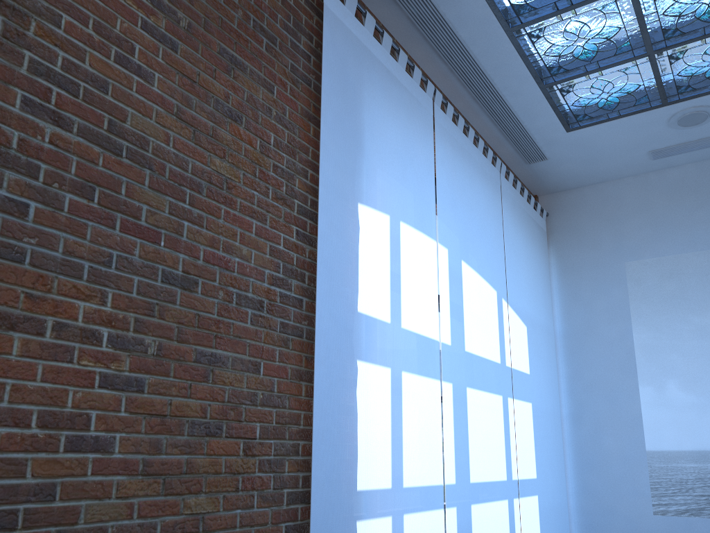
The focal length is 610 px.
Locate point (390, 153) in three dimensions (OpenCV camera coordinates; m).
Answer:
(0.21, -0.83, 3.69)

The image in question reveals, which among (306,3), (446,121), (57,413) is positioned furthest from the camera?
(446,121)

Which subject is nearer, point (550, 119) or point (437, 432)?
point (437, 432)

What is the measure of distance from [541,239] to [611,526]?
2810 millimetres

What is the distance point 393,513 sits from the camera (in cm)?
315

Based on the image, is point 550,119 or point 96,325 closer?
point 96,325

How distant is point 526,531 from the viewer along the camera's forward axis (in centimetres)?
476

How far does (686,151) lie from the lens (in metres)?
5.71

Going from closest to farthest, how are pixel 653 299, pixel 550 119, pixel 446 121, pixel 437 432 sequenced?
pixel 437 432, pixel 446 121, pixel 550 119, pixel 653 299

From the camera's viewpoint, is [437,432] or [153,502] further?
[437,432]

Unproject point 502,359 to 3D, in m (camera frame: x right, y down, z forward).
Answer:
(1.16, 0.54, 4.83)

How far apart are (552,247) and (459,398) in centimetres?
308

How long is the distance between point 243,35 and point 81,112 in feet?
3.39

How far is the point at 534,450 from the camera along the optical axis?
17.0 ft

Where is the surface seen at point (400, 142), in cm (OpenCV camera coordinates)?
(28, -92, 382)

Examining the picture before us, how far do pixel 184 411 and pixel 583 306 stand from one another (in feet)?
16.3

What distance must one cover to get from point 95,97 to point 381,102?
1968mm

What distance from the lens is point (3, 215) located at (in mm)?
1748

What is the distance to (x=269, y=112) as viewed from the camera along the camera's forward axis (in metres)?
2.86

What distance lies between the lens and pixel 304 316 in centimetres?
287

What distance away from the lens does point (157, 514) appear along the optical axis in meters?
2.04

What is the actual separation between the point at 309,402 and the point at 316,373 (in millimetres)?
157

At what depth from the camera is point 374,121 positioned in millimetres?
3570
